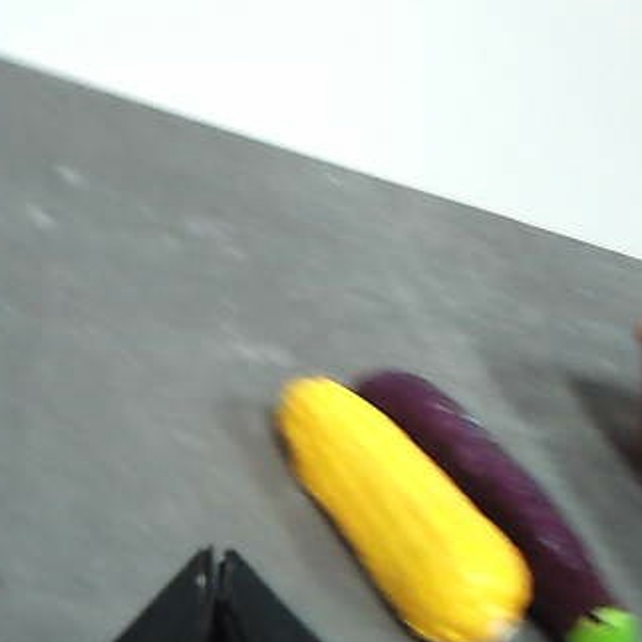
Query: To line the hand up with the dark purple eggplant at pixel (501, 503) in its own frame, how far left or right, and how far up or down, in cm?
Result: It's 11.2 cm to the right and 9.0 cm down.
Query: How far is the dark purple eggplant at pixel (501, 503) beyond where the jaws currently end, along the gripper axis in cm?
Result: 20.2 cm more.
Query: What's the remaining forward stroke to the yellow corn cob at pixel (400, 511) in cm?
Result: I'd say 17.4 cm.
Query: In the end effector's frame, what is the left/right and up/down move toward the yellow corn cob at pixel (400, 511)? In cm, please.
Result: Aligning the claw with the yellow corn cob at pixel (400, 511) in the gripper's own frame takes 6.6 cm to the right and 8.0 cm down.
